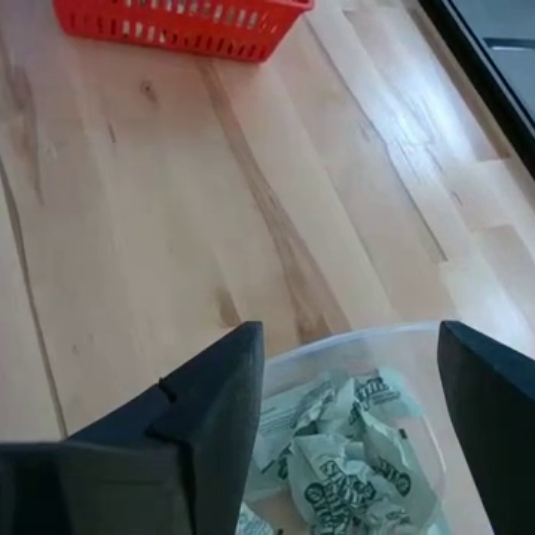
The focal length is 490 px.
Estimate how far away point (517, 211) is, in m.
0.360
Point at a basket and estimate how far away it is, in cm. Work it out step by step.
Position in the image: (235, 28)
Endpoints: (64, 31), (287, 31)
Size in the image = 287 − 64 = 223 px
Actual size ≈ 12.8 cm
Depth = focal length × actual size ÷ size in the image = 490 × 12.8 ÷ 223 = 28.1 cm
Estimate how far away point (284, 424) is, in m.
0.209
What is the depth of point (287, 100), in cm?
32.4
